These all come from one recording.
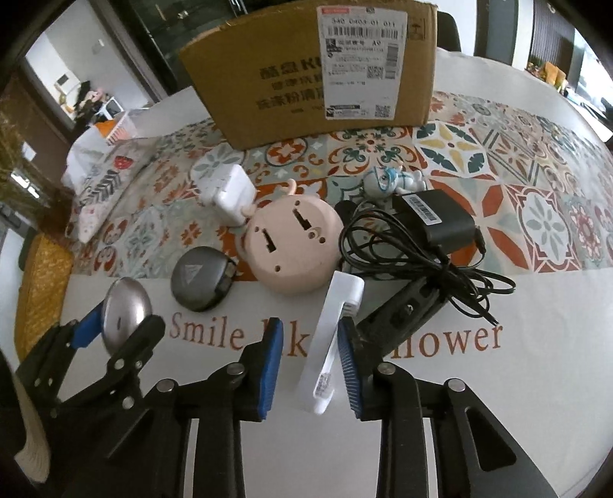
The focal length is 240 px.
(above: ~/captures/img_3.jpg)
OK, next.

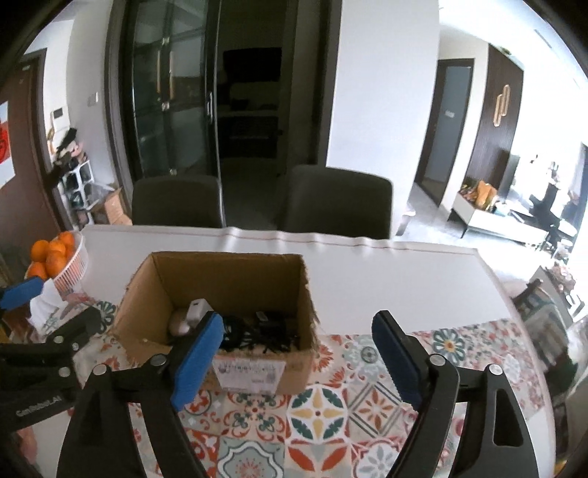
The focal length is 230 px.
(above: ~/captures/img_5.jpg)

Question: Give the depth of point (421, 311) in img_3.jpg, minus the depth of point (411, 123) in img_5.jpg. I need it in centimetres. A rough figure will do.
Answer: -98

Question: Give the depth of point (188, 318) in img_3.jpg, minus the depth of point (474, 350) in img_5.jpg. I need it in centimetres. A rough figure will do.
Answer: -15

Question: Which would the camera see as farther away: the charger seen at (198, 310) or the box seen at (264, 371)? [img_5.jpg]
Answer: charger

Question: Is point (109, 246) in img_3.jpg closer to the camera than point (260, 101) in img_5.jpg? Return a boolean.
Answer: True

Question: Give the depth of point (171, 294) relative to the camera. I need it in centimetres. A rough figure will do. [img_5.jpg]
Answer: 34

